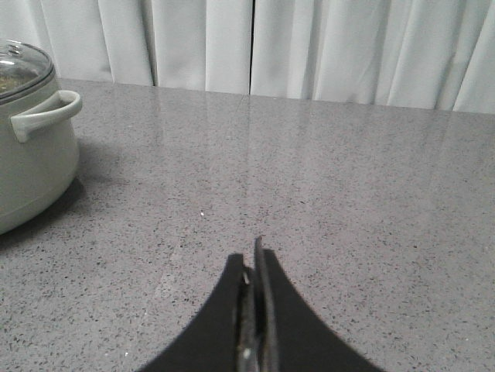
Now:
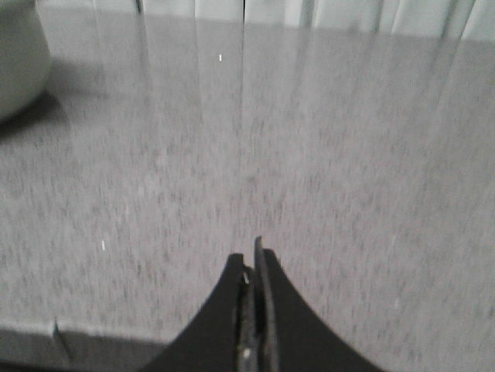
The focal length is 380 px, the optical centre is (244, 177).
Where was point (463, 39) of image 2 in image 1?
[455, 110]
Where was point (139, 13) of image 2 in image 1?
[154, 87]
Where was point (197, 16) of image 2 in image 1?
[207, 90]
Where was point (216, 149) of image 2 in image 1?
[226, 241]
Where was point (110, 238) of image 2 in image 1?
[132, 342]
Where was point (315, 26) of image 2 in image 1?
[315, 100]
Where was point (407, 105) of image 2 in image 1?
[401, 190]
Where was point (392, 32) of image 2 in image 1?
[388, 103]
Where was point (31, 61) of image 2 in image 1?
[62, 162]
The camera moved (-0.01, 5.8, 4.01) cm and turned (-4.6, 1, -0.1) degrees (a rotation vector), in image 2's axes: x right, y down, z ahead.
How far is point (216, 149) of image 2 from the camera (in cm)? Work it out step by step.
Match in image 1: (226, 241)
Lens distortion: small
Corrected for the turn = (226, 241) rotated by (4.6, -1, 0.1) degrees = (219, 210)
Disparity in y = 210 - 149 = 61 px
Pixels from centre = 210 - 177 = 33 px
Depth = (focal length * move down - pixels from centre * move ahead) / disparity = (380 * 5.8 - 33 * 4.01) / 61 = (2204 - 132.33) / 61 = 2071.67 / 61 = 34.0 cm
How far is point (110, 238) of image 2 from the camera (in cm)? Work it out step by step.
Match in image 1: (132, 342)
Lens distortion: small
Corrected for the turn = (132, 342) rotated by (4.6, -1, 0.1) degrees = (128, 307)
Disparity in y = 307 - 238 = 69 px
Pixels from centre = 307 - 177 = 130 px
Depth = (focal length * move down - pixels from centre * move ahead) / disparity = (380 * 5.8 - 130 * 4.01) / 69 = (2204 - 521.3) / 69 = 1682.7 / 69 = 24.4 cm
